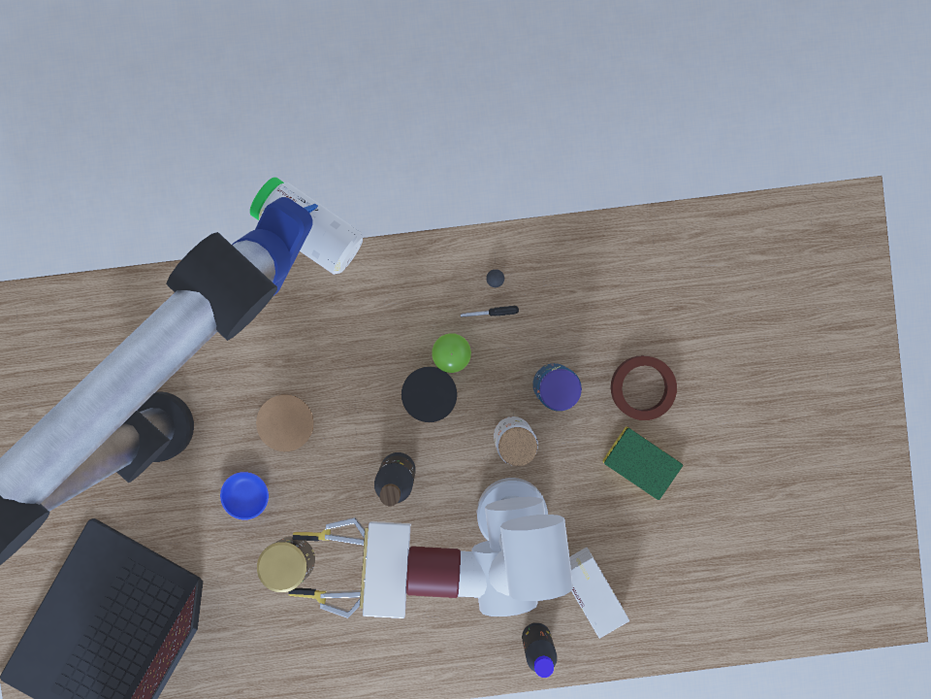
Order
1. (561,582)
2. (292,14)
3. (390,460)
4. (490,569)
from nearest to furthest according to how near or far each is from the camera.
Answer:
(561,582)
(490,569)
(390,460)
(292,14)

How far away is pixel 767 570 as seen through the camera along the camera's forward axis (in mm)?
1753

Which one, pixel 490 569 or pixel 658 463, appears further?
pixel 658 463

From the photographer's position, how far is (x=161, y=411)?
1.678 m

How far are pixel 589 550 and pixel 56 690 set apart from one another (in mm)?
928

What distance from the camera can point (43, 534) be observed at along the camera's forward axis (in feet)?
5.684

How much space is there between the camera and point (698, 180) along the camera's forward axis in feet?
8.679

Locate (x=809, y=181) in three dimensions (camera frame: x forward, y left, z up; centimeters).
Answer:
(265.0, -88.7, 43.4)

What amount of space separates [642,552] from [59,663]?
1.002 metres

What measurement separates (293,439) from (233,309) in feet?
1.931

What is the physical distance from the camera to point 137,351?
1.152m

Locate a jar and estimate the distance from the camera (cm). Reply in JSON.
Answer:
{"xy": [515, 441], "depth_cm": 159.5}

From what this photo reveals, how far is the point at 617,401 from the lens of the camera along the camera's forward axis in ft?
5.614

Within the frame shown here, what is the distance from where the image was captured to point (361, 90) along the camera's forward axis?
2.622m

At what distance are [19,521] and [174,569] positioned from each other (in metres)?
0.655

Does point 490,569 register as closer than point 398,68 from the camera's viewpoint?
Yes

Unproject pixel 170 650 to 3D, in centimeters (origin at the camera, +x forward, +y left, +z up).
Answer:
(161.5, 46.4, -47.3)

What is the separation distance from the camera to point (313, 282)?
1718 mm
